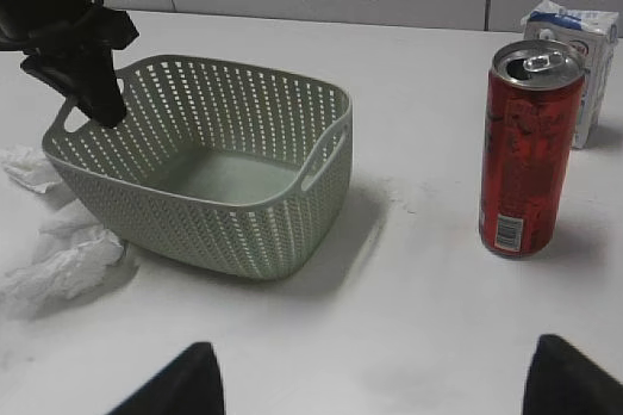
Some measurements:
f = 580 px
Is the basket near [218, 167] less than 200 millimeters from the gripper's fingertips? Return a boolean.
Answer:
false
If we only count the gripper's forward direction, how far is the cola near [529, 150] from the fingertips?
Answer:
249 millimeters
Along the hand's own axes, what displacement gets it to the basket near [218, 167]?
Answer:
132 millimeters to the left, 64 millimeters down, 414 millimeters forward
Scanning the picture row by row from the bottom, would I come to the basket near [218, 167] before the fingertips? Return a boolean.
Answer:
false
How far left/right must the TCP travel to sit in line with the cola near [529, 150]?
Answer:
98 millimeters to the right
